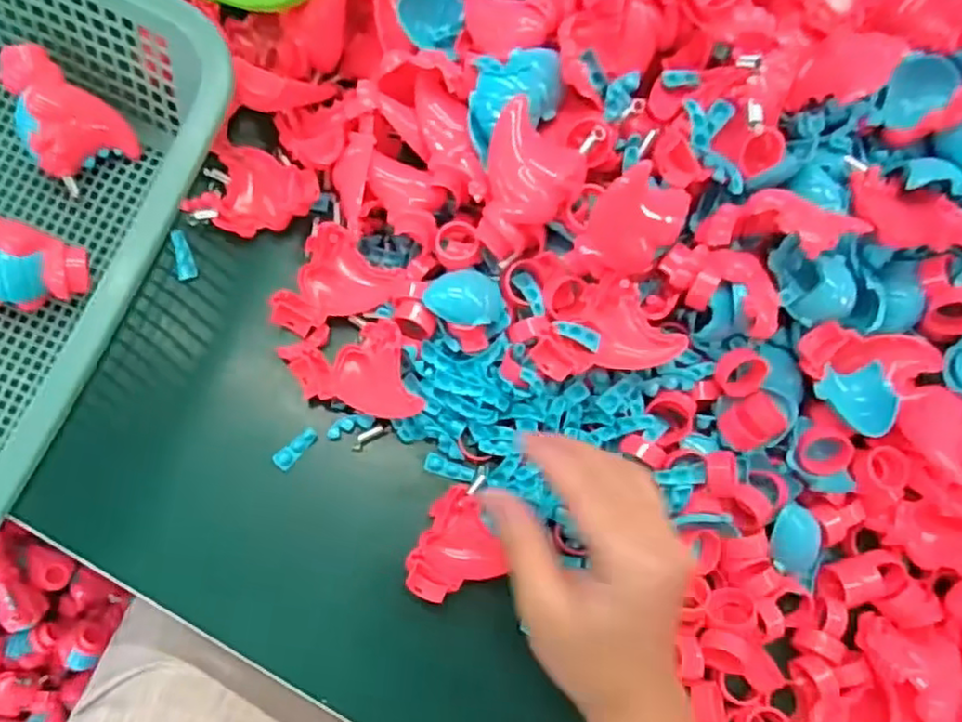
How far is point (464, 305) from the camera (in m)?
0.380
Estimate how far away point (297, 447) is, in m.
0.399
